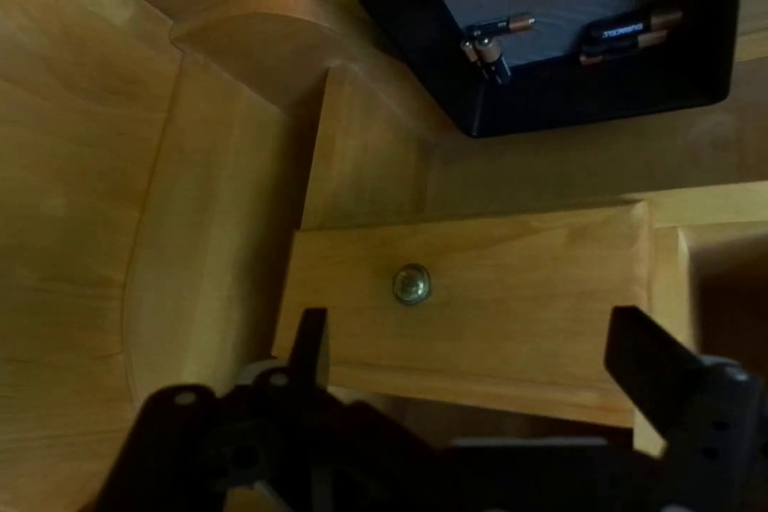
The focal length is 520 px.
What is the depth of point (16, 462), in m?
0.30
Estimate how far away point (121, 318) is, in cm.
35.4
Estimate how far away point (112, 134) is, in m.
0.35
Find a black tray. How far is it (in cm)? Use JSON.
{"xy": [598, 107], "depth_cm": 35.0}
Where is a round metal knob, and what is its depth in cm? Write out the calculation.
Position in the image: (412, 284)
Endpoints: (412, 263), (412, 305)
Span in pixels = 305 - 263 = 42 px
Real span ≈ 2.1 cm
Depth = focal length · real span / span in pixels = 520 · 2.1 / 42 = 26.0 cm
